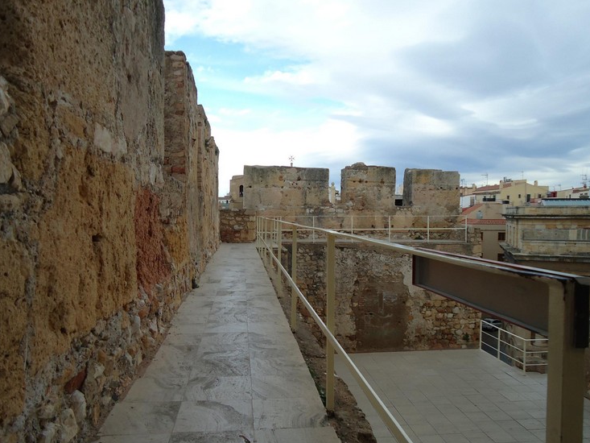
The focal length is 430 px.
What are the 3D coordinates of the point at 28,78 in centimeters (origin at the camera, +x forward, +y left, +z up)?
(152, 93, 50)

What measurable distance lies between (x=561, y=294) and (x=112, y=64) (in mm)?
2428

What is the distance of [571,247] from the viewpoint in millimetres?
13184

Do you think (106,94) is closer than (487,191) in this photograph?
Yes

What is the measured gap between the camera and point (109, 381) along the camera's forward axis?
2.30 metres

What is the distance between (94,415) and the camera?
2.06 m

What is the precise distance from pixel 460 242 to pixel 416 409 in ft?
19.1

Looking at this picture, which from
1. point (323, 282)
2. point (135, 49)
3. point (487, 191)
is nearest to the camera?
point (135, 49)

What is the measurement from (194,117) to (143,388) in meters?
4.50

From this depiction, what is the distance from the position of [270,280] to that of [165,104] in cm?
286

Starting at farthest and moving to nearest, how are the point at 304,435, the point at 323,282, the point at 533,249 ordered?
the point at 533,249 > the point at 323,282 > the point at 304,435

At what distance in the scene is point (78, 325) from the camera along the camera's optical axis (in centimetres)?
191

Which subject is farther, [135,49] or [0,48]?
[135,49]

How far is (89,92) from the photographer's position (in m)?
2.08

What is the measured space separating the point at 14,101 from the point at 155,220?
2110mm

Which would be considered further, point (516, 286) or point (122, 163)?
point (122, 163)

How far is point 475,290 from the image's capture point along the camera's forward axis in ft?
3.75

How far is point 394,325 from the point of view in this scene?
34.4 feet

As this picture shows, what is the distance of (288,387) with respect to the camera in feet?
8.65

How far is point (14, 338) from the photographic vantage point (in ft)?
4.59

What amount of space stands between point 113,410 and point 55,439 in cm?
62

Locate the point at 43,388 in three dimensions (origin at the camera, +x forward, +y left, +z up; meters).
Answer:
(1.62, 0.95, -0.63)

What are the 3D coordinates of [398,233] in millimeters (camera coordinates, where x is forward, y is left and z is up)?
(13808, -3294, -377)
